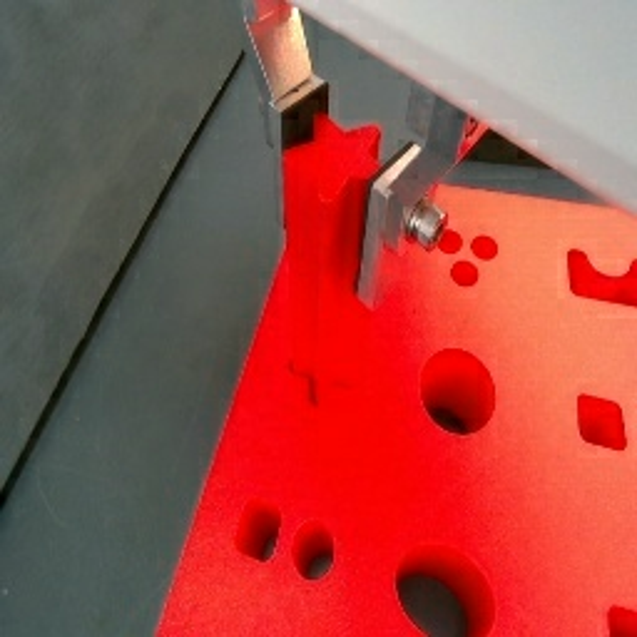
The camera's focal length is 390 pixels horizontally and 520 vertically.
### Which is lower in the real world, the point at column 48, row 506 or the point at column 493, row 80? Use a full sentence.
The one that's lower is the point at column 48, row 506.

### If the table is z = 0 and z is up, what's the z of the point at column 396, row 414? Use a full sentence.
Measured up from the table, the point at column 396, row 414 is at 4.9 cm.

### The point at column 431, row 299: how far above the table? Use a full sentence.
Measured up from the table, the point at column 431, row 299 is at 5.0 cm.

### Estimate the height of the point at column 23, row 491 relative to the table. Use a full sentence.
Measured up from the table, the point at column 23, row 491 is at 0.0 cm.

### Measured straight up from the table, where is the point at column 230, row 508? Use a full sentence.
The point at column 230, row 508 is 4.9 cm above the table.

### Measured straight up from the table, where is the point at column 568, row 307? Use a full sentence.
The point at column 568, row 307 is 4.9 cm above the table.

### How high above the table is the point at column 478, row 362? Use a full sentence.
The point at column 478, row 362 is 4.8 cm above the table.

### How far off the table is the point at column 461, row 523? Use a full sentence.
Relative to the table, the height of the point at column 461, row 523 is 4.9 cm.

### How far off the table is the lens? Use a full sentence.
The lens's height over the table is 22.2 cm.

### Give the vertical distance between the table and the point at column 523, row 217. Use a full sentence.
Relative to the table, the height of the point at column 523, row 217 is 5.0 cm.

